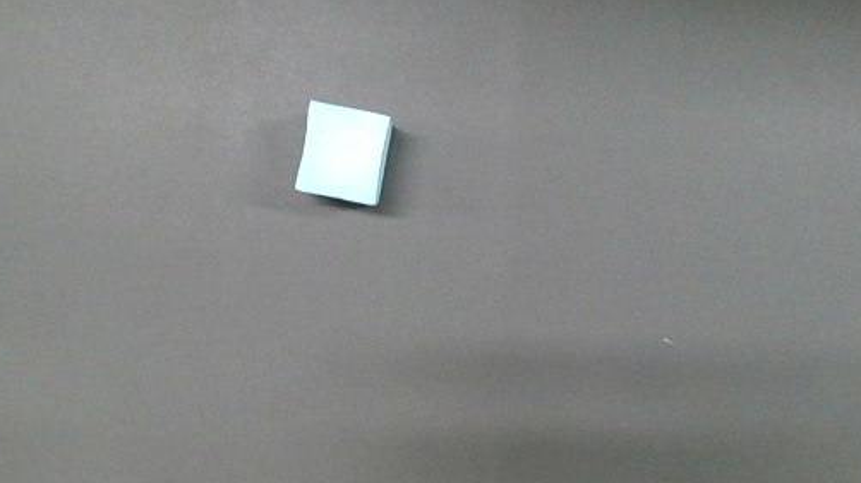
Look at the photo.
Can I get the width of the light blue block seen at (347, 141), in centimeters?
I'd say 5.8 cm.
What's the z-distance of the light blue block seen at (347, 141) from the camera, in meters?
Depth: 0.461 m.
